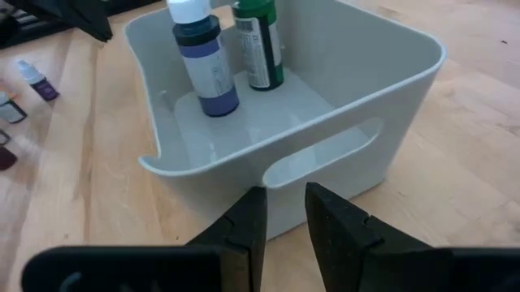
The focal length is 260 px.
If you faced the camera, which of your ears, left or right, would be farther from the white cap at (31, 74)?
Left.
For a person standing opposite the camera and facing it, which side of the white cap at (31, 74) is the green-tipped bottle at (262, 72) on from their point of view, left or right?
Left.
